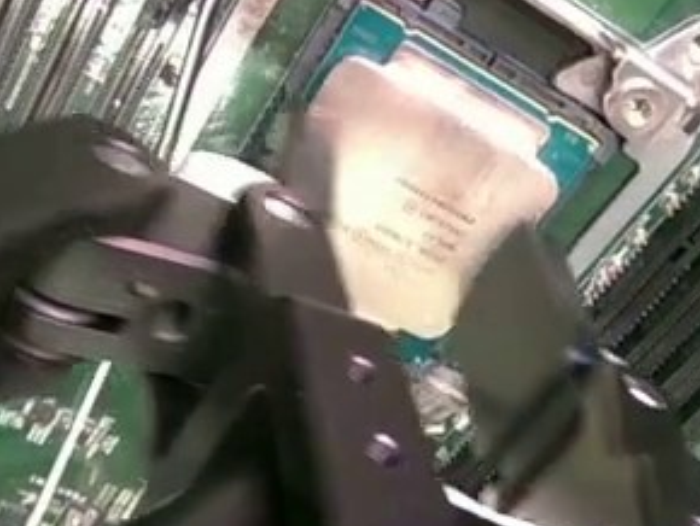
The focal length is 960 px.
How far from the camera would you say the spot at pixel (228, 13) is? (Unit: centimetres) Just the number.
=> 14.8
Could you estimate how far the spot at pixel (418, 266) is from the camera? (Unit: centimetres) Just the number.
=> 16.3
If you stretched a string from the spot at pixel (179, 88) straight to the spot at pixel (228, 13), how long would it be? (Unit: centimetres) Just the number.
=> 1.5
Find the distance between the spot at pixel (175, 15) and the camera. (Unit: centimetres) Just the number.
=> 14.7
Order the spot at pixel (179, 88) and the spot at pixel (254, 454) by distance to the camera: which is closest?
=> spot at pixel (254, 454)
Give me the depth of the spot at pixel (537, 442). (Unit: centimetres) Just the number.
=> 13.0
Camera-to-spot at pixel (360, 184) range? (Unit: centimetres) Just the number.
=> 15.5
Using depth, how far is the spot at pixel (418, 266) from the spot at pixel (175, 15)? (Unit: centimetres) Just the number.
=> 5.7
